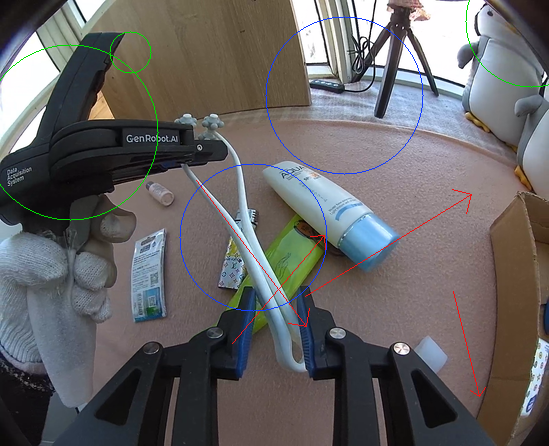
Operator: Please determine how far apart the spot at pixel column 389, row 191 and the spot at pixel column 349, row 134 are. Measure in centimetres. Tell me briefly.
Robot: approx 10.2 cm
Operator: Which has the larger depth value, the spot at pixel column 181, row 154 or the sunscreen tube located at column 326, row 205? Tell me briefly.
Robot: The sunscreen tube located at column 326, row 205, by depth.
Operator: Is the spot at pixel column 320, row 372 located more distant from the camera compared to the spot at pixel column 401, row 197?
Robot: no
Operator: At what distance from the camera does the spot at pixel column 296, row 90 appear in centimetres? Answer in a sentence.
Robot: The depth is 27.6 cm.
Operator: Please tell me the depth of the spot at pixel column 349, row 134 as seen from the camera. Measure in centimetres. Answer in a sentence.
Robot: I'd say 23.7 cm.
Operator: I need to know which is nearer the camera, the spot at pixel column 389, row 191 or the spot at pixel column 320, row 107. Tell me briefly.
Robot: the spot at pixel column 389, row 191
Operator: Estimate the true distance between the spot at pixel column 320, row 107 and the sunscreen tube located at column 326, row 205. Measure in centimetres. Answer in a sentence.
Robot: I get 22.3 cm.
